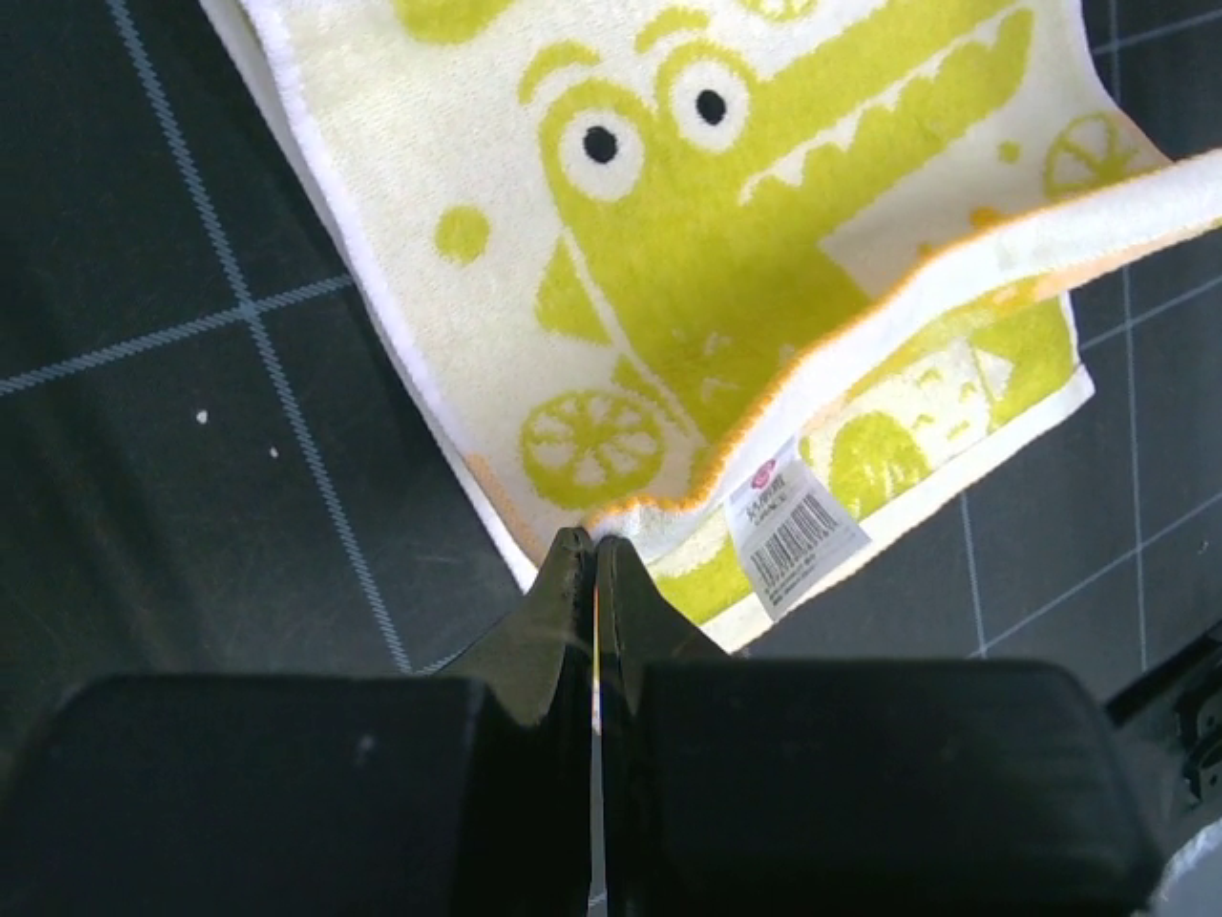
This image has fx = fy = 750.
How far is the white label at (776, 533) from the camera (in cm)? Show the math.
Real span: about 2.8 cm
Opposite edges: (739, 563), (830, 493)
Span in the image = sqrt((830 - 739)^2 + (563 - 493)^2) = 115 px
Distance from the camera = focal length * real span / span in the image = 750 * 2.8 / 115 = 18.3 cm
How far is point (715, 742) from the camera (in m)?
0.03
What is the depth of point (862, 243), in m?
0.23
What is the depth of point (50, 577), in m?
0.17
